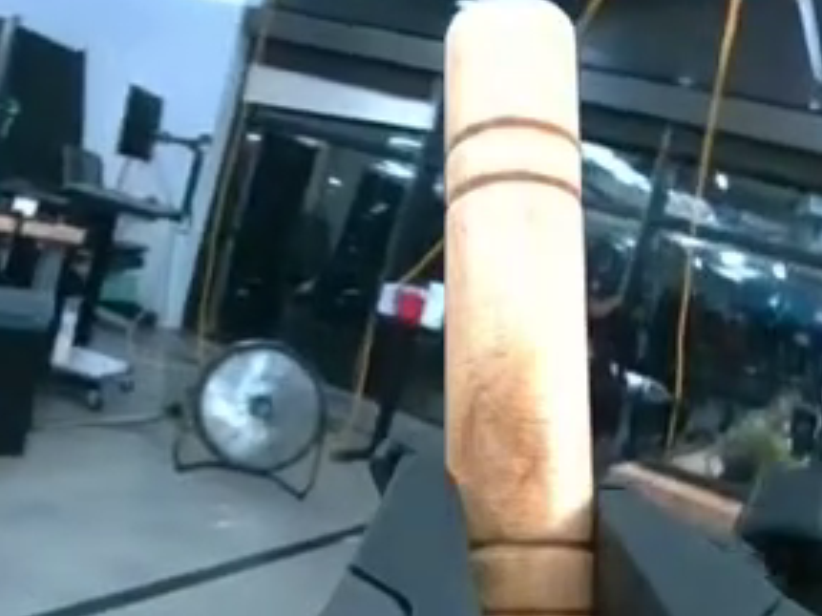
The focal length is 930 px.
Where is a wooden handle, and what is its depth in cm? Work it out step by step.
Pixel: (519, 385)
Opposite edges: (446, 394), (589, 389)
Span in the image = sqrt((589 - 446)^2 + (394 - 389)^2) = 143 px
True span ≈ 1.5 cm
Distance from the camera = focal length * true span / span in the image = 930 * 1.5 / 143 = 9.8 cm
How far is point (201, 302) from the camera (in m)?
5.592
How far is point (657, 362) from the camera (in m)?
4.637
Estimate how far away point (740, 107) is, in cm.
458.6
